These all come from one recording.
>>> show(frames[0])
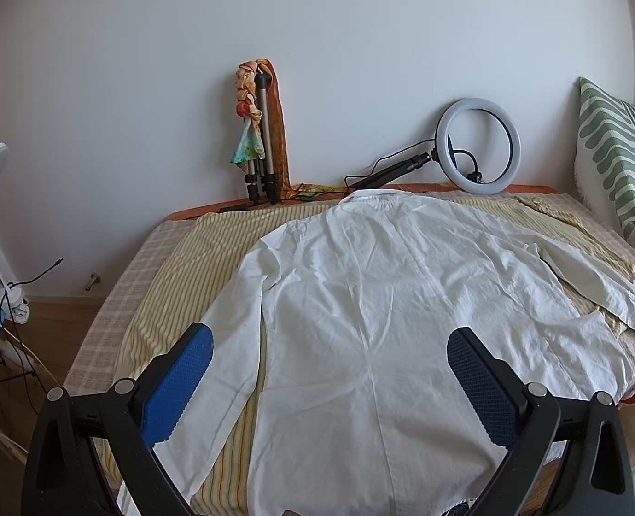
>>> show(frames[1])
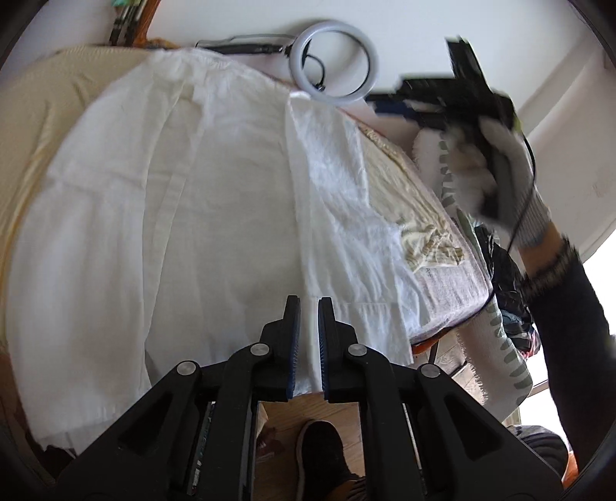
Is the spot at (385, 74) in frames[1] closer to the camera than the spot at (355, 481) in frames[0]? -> no
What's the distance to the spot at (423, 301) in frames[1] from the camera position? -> 0.243 m
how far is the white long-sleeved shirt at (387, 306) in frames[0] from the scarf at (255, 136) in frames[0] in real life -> 0.458 m
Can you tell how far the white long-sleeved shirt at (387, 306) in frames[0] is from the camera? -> 0.340 m
